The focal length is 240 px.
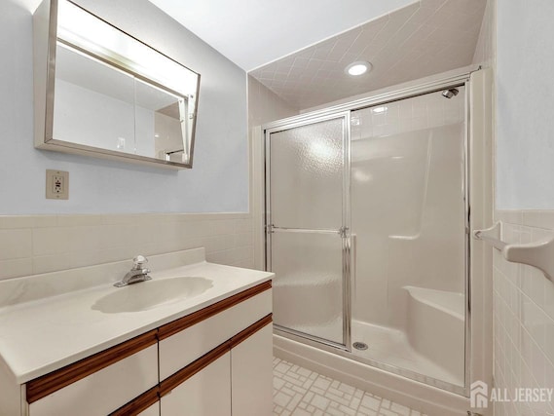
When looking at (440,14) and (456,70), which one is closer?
(440,14)

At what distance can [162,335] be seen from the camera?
721mm

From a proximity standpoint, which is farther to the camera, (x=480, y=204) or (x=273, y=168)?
(x=273, y=168)

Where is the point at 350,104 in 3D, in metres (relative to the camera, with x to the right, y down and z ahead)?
(0.49, -0.68, 1.57)

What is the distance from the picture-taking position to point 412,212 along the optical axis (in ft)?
6.58

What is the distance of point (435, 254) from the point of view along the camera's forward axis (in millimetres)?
1902

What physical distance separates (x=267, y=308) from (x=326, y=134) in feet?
4.06

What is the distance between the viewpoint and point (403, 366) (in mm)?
1432

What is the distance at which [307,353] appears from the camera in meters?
1.70

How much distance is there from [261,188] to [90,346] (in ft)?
4.96

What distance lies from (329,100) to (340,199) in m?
1.22

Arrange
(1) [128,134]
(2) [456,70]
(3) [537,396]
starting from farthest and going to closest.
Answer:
(2) [456,70], (1) [128,134], (3) [537,396]

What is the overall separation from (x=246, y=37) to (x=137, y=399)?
183cm

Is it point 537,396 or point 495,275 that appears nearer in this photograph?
point 537,396

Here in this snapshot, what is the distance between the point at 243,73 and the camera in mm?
1877

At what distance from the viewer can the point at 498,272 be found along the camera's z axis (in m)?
1.02

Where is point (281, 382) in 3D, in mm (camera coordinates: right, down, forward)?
(33, 1133, 1561)

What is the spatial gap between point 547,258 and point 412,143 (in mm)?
1731

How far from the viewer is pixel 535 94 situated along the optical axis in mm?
617

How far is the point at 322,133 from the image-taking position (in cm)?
176

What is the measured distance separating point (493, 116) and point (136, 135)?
1646 millimetres

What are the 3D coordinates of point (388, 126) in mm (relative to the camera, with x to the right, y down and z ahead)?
(961, -701, 2046)

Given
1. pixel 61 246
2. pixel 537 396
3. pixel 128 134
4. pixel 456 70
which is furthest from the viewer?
pixel 456 70
